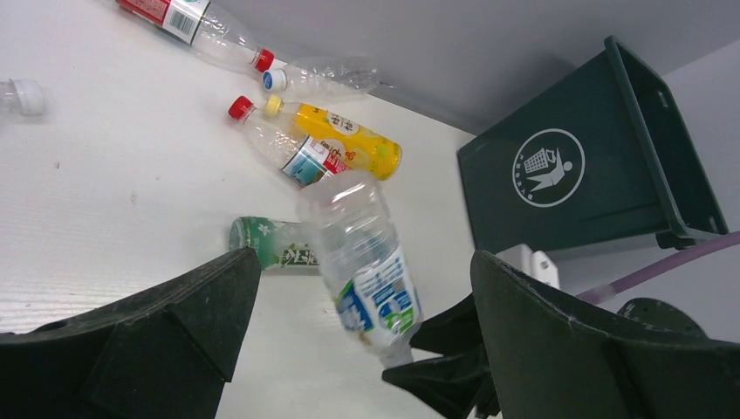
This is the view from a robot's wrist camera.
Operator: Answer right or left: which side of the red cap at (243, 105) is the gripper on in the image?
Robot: right
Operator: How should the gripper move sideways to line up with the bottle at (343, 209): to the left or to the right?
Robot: left
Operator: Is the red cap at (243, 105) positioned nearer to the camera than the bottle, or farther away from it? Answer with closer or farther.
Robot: farther
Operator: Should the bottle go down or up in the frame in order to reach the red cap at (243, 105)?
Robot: up
